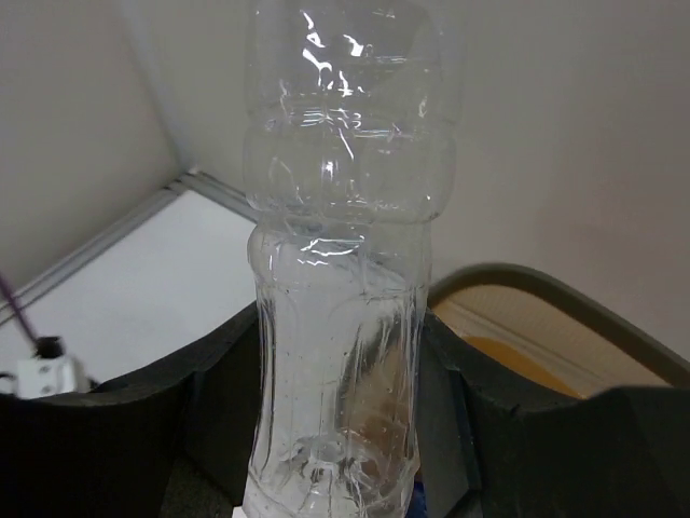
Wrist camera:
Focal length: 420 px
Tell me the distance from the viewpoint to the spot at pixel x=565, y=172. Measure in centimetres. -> 44.9 cm
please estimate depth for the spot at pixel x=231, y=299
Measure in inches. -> 27.9 in
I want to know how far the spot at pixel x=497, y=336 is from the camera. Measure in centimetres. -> 42.4 cm
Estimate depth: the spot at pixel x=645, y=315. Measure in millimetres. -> 510 mm
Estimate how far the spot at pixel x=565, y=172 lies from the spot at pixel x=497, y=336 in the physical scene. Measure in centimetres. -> 19.0 cm
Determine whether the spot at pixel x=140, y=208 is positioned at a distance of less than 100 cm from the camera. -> yes
